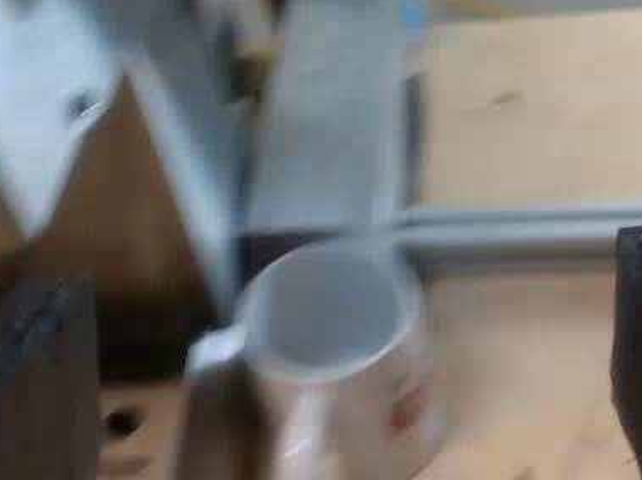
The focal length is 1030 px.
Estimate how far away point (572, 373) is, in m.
0.536
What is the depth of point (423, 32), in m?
0.808
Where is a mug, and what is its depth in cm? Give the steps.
Position in the image: (332, 315)
Edge pixels: (254, 379), (430, 349)
Span in the image = sqrt((430 - 254)**2 + (379 - 349)**2) = 179 px
True span ~ 8.5 cm
Depth = focal length * true span / span in the image = 1030 * 8.5 / 179 = 48.9 cm
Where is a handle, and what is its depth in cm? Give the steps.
Position in the image: (302, 433)
Edge pixels: (278, 431), (325, 438)
Span in the image = sqrt((325 - 278)**2 + (438 - 431)**2) = 48 px
True span ~ 2.0 cm
Depth = focal length * true span / span in the image = 1030 * 2.0 / 48 = 42.9 cm
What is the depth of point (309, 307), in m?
0.498
